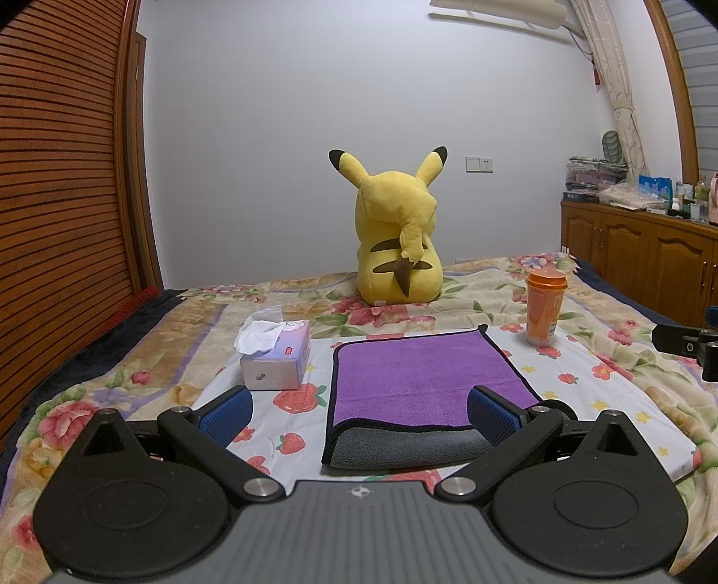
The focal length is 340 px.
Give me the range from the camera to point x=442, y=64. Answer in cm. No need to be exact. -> 151 centimetres
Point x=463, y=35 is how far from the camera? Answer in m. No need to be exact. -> 1.44 metres
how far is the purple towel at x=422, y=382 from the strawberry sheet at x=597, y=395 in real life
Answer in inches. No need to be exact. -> 11 inches
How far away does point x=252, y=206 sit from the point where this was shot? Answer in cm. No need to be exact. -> 174 centimetres
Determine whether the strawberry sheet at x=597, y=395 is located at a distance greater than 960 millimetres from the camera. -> no
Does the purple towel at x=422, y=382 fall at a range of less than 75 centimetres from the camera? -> yes
